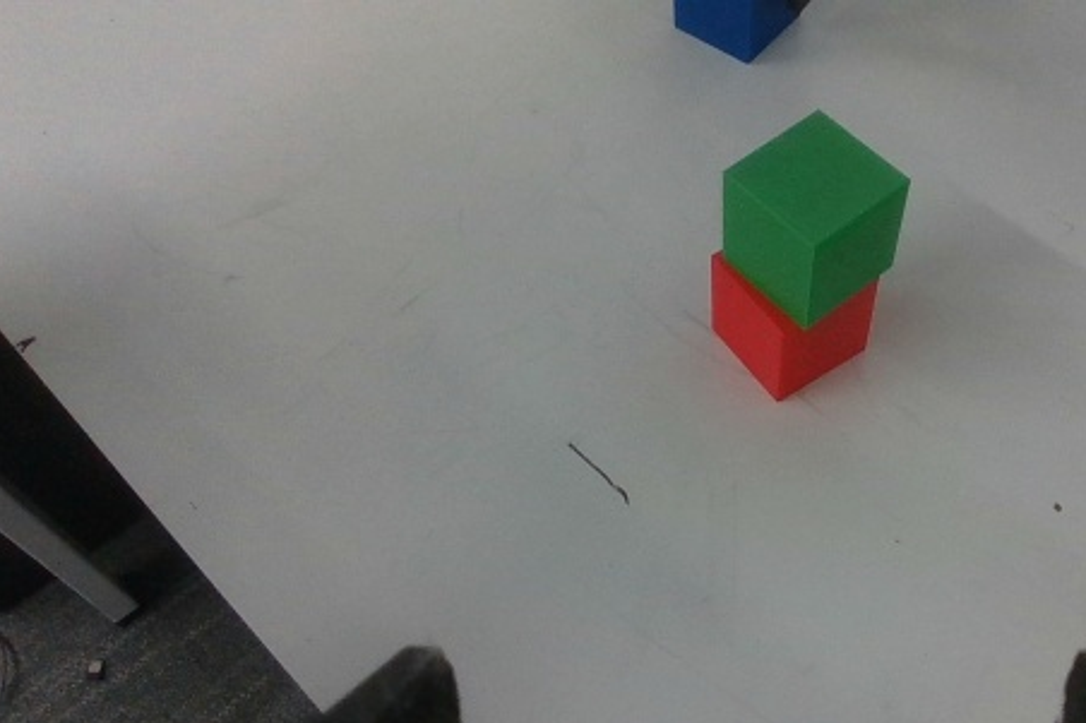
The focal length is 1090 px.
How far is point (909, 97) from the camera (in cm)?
56.7
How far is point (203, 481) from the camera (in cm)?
45.9
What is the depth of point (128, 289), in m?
0.511
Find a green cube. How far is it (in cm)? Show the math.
Pixel: (815, 195)
Opposite edges: (749, 277), (873, 153)
Size in the image = sqrt((873 - 749)**2 + (277 - 153)**2) = 175 px
Real size ~ 6.8 cm
Distance = focal length * real size / size in the image = 1090 * 6.8 / 175 = 42.4 cm
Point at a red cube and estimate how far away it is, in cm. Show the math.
Pixel: (789, 356)
Opposite edges: (711, 319), (864, 348)
Size in the image = sqrt((864 - 711)**2 + (348 - 319)**2) = 156 px
Real size ~ 6.9 cm
Distance = focal length * real size / size in the image = 1090 * 6.9 / 156 = 48.2 cm
